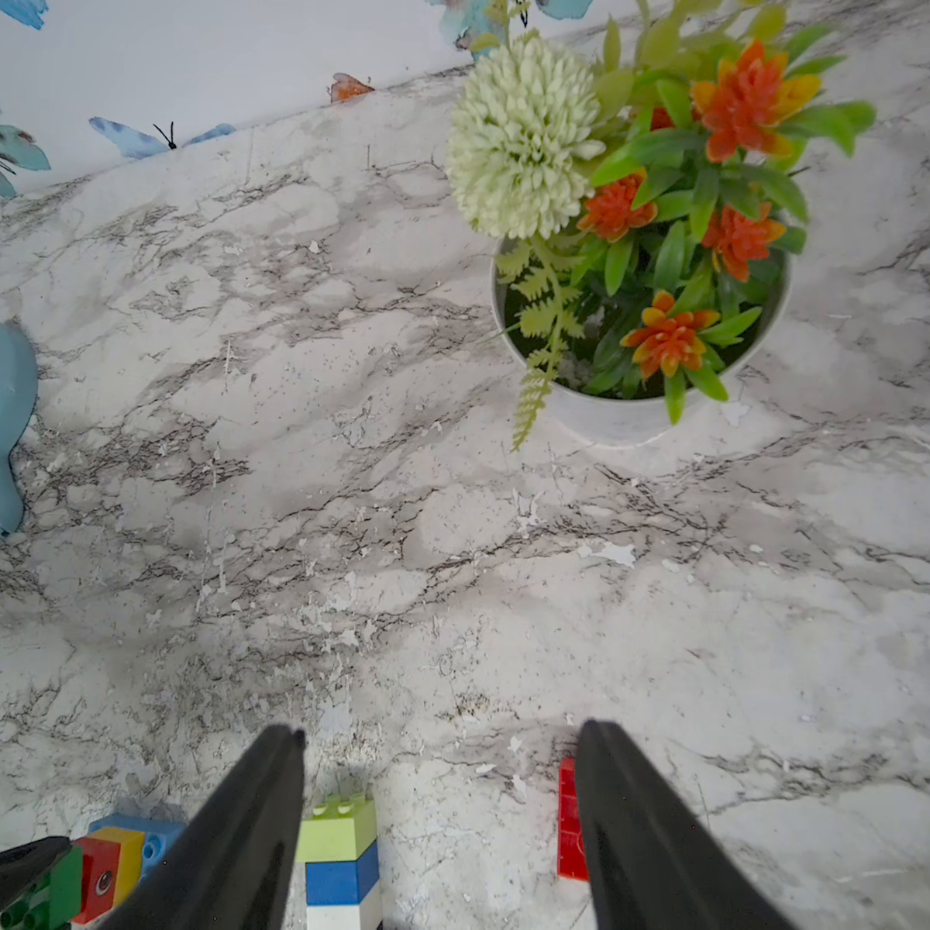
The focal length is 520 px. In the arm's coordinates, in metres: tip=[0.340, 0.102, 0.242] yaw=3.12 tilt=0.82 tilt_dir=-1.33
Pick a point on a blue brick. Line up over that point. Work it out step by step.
Blue brick: at (341, 883)
Where the gripper would land: (533, 681)
Offset right in the picture ~ -0.104 m
Offset up in the picture ~ -0.095 m
Picture right, in the arm's axes = (cos(yaw), sin(yaw)) = (cos(3.12), sin(3.12)) = (-1.000, 0.022)
Picture up, in the arm's axes = (-sin(yaw), cos(yaw)) = (-0.022, -1.000)
Move = offset right * picture right + offset up * picture up = -0.104 * (-1.000, 0.022) + (-0.095) * (-0.022, -1.000) = (0.106, 0.093) m
Target = tip + move = (0.340, 0.102) + (0.106, 0.093) = (0.446, 0.195) m
Distance to move = sqrt(0.106**2 + 0.093**2) = 0.141 m
Lined up before the move (within 0.02 m)? 0.141 >= 0.02, so no
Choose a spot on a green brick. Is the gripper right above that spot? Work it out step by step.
Green brick: at (336, 835)
Where the gripper would land: (533, 681)
Offset right in the picture ~ -0.108 m
Offset up in the picture ~ -0.075 m
Picture right, in the arm's axes = (cos(yaw), sin(yaw)) = (cos(3.12), sin(3.12)) = (-1.000, 0.022)
Picture up, in the arm's axes = (-sin(yaw), cos(yaw)) = (-0.022, -1.000)
Move = offset right * picture right + offset up * picture up = -0.108 * (-1.000, 0.022) + (-0.075) * (-0.022, -1.000) = (0.110, 0.073) m
Target = tip + move = (0.340, 0.102) + (0.110, 0.073) = (0.450, 0.175) m
Distance to move = sqrt(0.110**2 + 0.073**2) = 0.132 m
Lined up (within 0.02 m)? 0.132 >= 0.02, so no
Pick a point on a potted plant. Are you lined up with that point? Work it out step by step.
Potted plant: at (620, 163)
Where the gripper would land: (533, 681)
Offset right in the picture ~ 0.052 m
Offset up in the picture ~ 0.157 m
Picture right, in the arm's axes = (cos(yaw), sin(yaw)) = (cos(3.12), sin(3.12)) = (-1.000, 0.022)
Picture up, in the arm's axes = (-sin(yaw), cos(yaw)) = (-0.022, -1.000)
Move = offset right * picture right + offset up * picture up = 0.052 * (-1.000, 0.022) + 0.157 * (-0.022, -1.000) = (-0.055, -0.156) m
Target = tip + move = (0.340, 0.102) + (-0.055, -0.156) = (0.285, -0.054) m
Distance to move = sqrt((-0.055)**2 + (-0.156)**2) = 0.165 m
Lined up (within 0.02 m)? 0.165 >= 0.02, so no
